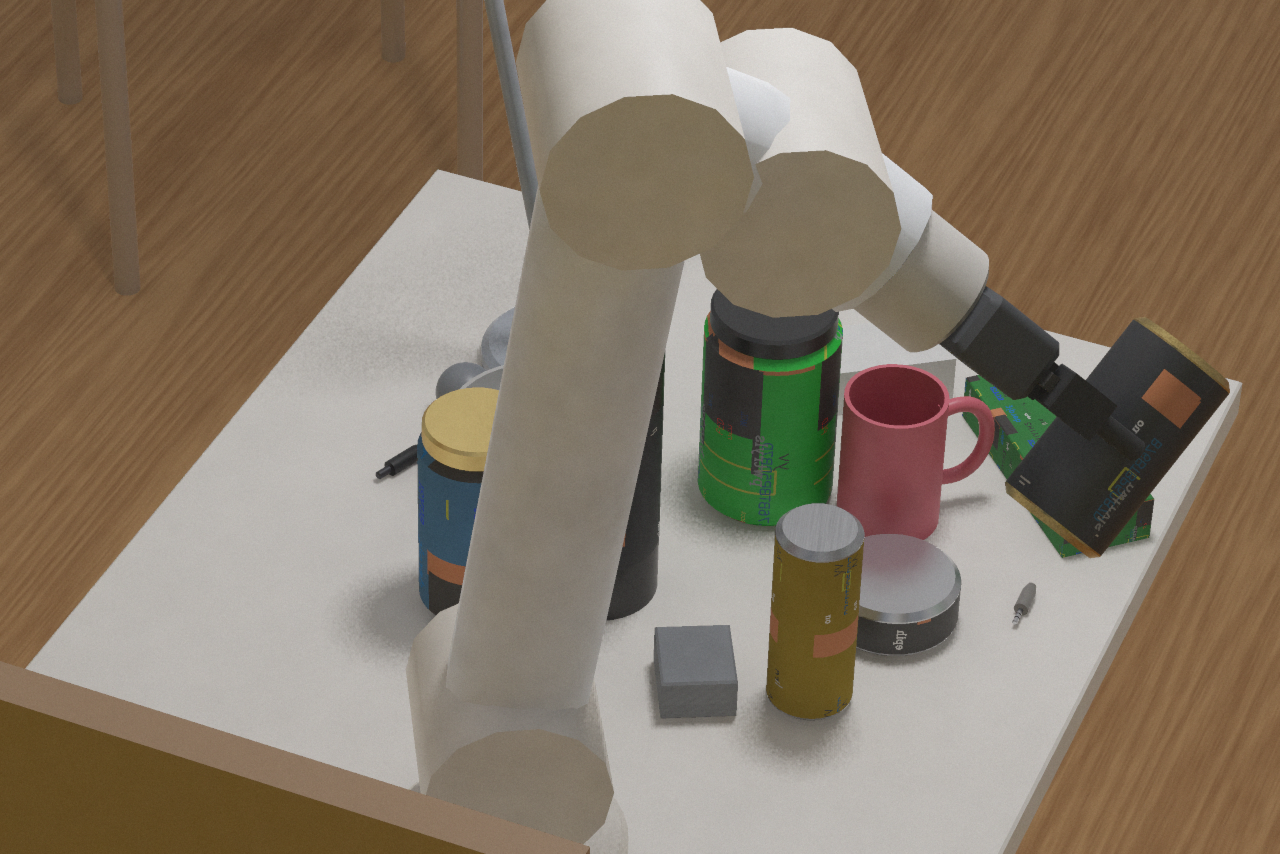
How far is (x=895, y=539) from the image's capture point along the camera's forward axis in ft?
8.44

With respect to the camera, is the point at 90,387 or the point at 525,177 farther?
the point at 90,387

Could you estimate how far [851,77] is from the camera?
7.104ft

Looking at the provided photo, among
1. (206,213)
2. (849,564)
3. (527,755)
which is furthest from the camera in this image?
(206,213)

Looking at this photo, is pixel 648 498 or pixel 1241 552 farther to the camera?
pixel 1241 552

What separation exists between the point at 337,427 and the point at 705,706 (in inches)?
14.50

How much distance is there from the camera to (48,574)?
4034 mm

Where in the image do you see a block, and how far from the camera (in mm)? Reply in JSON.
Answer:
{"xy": [695, 671], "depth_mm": 2477}

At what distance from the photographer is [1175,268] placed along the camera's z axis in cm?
448.5

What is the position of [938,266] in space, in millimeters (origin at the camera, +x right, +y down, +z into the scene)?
(157, -84, 2149)

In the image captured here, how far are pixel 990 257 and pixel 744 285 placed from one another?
2.40m

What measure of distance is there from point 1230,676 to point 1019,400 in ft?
4.37

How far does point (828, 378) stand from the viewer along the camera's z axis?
257.3 cm

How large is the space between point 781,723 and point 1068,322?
1975mm

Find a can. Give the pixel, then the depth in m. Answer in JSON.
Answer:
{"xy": [906, 596], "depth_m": 2.528}

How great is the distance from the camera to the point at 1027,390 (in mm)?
2163

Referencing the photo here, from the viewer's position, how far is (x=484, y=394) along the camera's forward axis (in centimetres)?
250.6

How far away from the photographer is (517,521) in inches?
85.58

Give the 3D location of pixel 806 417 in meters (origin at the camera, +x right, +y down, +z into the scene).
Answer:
(0.105, -0.006, 2.578)
